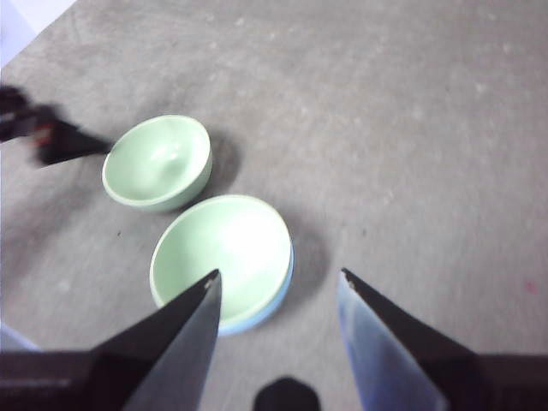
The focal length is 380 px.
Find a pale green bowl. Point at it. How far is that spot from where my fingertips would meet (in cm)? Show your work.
Where the fingertips would meet: pixel (280, 278), depth ≈ 13.4 cm
Pale green bowl: pixel (157, 167), depth ≈ 52.1 cm
Forward = object depth − fingertip depth = 52.1 − 13.4 = 38.7 cm
Right of the fingertips ≈ -16.6 cm
Down from the fingertips ≈ -7.6 cm
Distance = √(forward² + right² + down²) = √(38.7² + (-16.6)² + (-7.6)²) = 42.8 cm
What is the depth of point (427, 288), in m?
0.377
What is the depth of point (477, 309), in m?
0.358
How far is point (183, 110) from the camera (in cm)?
58.7
